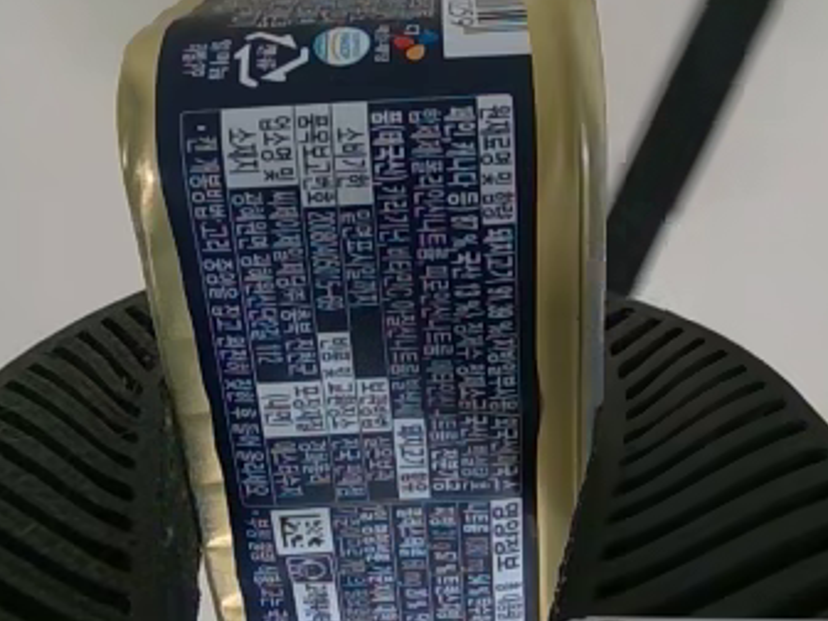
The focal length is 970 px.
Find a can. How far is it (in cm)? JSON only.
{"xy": [365, 166], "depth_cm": 9.1}
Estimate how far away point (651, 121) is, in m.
0.251
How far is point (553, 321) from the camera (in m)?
0.098
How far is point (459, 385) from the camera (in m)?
0.101
